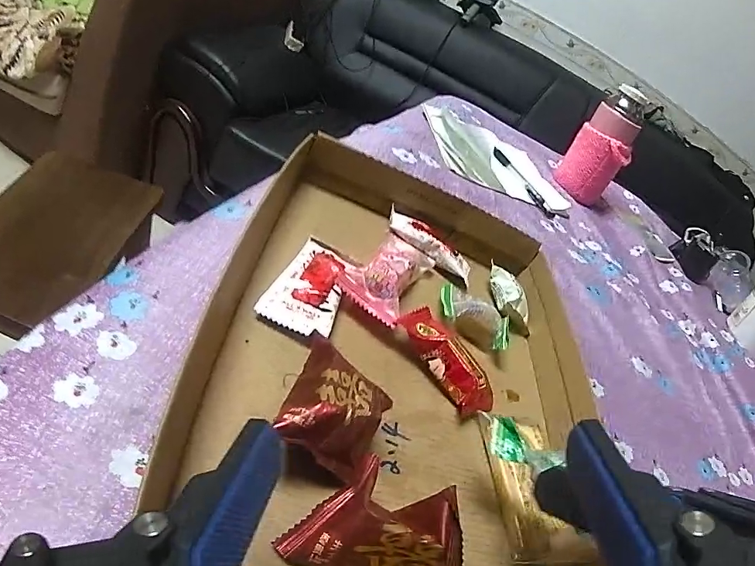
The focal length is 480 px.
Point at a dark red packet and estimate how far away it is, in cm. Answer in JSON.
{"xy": [333, 409], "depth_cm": 17.5}
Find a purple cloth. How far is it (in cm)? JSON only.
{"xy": [44, 444], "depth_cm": 12.9}
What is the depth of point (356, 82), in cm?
143.5
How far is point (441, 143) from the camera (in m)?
0.540
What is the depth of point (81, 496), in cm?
12.6
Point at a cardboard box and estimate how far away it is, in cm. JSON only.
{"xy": [333, 192], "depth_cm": 34.2}
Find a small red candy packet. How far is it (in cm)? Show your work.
Location: (461, 378)
Endpoints: (413, 311), (484, 411)
Size in the image = √((484 - 413)² + (411 - 311)²) = 123 px
Real size ≈ 6.8 cm
Distance from the camera = focal length × real size / size in the image = 480 × 6.8 / 123 = 26.5 cm
